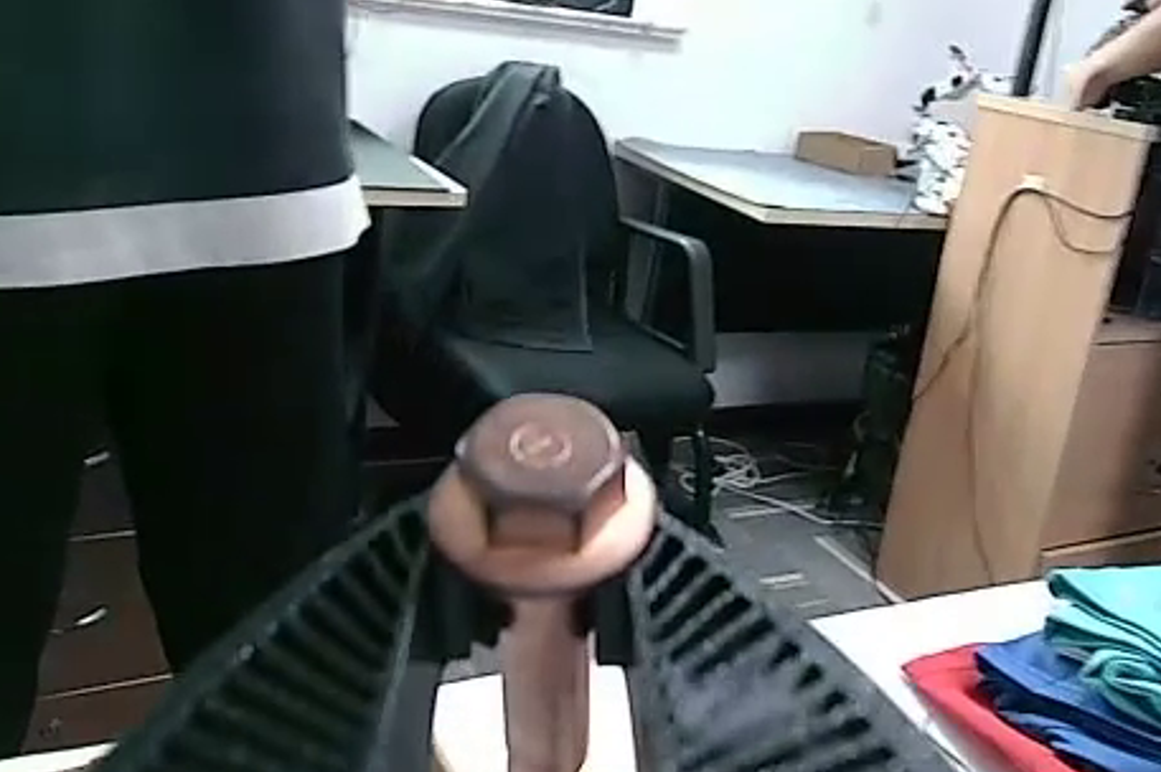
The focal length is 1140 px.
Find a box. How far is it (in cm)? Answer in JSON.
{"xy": [837, 151], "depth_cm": 224.7}
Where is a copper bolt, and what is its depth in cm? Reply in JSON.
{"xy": [544, 509], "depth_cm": 11.3}
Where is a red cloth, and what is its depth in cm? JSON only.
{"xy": [943, 674], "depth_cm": 58.8}
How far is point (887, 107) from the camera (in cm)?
238.4
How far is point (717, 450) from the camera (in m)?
2.397
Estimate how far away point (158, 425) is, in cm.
89.6
